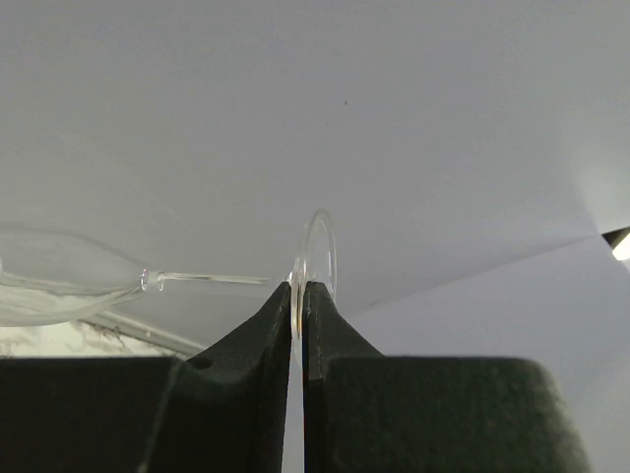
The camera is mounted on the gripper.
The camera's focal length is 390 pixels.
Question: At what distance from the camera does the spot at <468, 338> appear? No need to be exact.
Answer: Depth: 34in.

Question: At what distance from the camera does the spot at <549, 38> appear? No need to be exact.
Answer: Depth: 15in.

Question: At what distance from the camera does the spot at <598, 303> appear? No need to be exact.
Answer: Depth: 32in.

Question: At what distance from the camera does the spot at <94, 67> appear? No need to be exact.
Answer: Depth: 12in.

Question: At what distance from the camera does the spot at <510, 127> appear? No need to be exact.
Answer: Depth: 19in.

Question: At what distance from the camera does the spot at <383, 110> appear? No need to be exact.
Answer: Depth: 16in.

